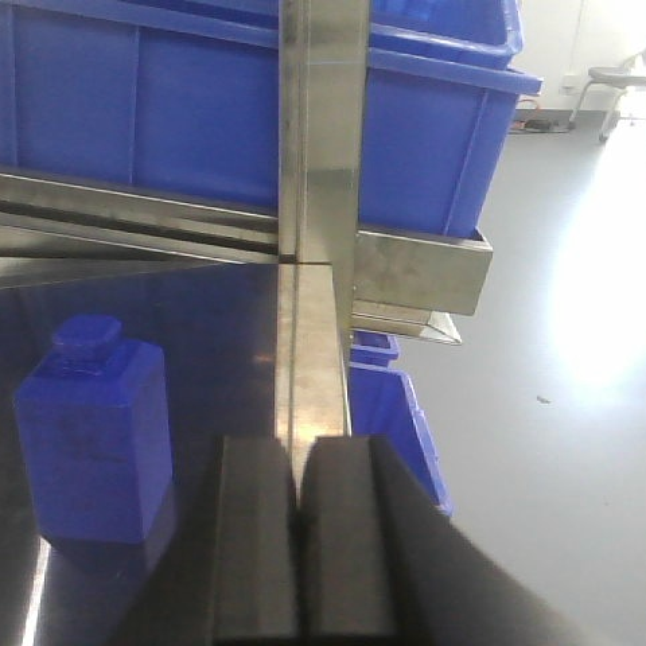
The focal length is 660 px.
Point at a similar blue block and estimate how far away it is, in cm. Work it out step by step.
Position in the image: (92, 407)
Edges: (84, 315), (101, 540)
Size in pixels = √((101 − 84)² + (540 − 315)²) = 226 px
Actual size ≈ 9.3 cm
Distance = focal length × actual size / size in pixels = 660 × 9.3 / 226 = 27.2 cm
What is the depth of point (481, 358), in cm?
195.3
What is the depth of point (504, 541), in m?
1.330
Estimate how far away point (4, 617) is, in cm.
24.2
